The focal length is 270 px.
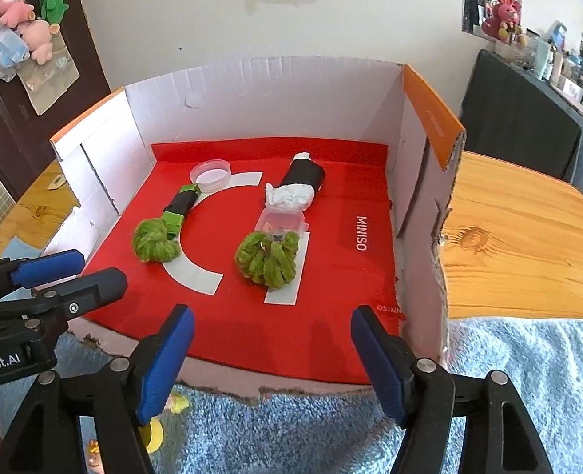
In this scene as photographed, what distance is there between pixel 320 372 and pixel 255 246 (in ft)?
0.26

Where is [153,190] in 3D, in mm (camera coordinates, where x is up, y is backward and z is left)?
(46, -242, 134)

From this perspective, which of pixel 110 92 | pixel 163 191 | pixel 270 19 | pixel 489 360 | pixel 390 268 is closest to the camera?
pixel 489 360

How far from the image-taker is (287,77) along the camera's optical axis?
0.19 meters

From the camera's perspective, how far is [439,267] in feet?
0.38

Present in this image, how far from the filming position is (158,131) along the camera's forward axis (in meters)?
0.24

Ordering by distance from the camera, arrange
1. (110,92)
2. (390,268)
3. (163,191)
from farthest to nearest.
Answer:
(110,92), (163,191), (390,268)

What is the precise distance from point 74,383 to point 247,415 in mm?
90

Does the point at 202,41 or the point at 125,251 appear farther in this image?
the point at 202,41

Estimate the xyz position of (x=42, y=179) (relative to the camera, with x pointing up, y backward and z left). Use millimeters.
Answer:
(104, -324, 429)

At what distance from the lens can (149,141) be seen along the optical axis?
248 mm

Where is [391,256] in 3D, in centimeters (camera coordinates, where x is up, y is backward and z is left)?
(-1.3, -17.5, -6.7)

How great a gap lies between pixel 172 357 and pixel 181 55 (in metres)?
1.23

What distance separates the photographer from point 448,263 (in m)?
0.18

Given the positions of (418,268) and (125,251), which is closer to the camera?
(418,268)

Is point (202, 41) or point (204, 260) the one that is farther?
point (202, 41)

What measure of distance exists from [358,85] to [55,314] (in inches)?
9.27

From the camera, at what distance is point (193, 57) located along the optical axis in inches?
36.23

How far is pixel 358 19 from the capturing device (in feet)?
2.44

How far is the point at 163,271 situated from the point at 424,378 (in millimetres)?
173

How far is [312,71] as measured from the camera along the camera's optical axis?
18.6 cm

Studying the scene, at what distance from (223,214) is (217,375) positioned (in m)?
0.12

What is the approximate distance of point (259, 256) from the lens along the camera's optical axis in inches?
6.19
